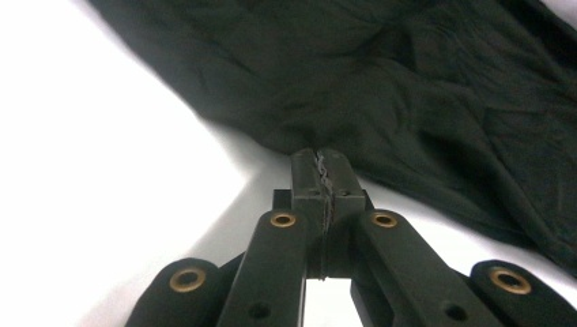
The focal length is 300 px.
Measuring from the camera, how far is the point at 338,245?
0.087m

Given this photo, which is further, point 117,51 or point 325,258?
point 117,51

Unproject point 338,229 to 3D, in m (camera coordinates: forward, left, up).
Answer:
(0.086, -0.014, -0.019)

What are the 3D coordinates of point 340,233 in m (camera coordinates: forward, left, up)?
(0.086, -0.015, -0.020)

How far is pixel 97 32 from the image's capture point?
0.163 metres

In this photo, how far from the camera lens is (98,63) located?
0.510 ft

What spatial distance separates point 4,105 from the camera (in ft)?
0.448

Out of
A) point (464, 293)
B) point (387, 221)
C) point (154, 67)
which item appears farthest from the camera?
point (154, 67)

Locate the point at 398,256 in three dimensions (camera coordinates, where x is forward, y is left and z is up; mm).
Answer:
(64, -24, -20)

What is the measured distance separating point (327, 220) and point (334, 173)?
1.5 cm

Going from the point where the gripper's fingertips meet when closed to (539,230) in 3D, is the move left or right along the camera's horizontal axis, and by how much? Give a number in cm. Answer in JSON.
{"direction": "right", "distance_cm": 13.9}

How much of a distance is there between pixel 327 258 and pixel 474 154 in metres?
0.144

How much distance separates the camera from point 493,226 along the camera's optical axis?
0.177 m

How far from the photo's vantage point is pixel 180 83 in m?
0.156

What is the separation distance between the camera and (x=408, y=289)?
0.055 m

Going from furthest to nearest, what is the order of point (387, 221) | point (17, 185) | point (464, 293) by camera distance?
point (17, 185) > point (387, 221) > point (464, 293)

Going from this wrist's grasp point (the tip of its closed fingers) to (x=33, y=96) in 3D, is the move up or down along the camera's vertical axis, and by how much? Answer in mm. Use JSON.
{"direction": "up", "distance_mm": 40}

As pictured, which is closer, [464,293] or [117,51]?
[464,293]

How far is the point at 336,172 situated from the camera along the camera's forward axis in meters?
0.094

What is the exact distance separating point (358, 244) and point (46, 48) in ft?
0.598

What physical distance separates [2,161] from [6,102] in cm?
3.1

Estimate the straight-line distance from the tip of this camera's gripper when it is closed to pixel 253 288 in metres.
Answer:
0.063

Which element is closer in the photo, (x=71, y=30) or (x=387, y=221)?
(x=387, y=221)

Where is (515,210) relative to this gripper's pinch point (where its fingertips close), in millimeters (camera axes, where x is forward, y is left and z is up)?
(63, -127, -20)

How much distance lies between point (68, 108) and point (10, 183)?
4.1 centimetres

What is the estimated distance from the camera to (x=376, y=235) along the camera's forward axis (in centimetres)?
7.1

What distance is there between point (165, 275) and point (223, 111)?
0.110m
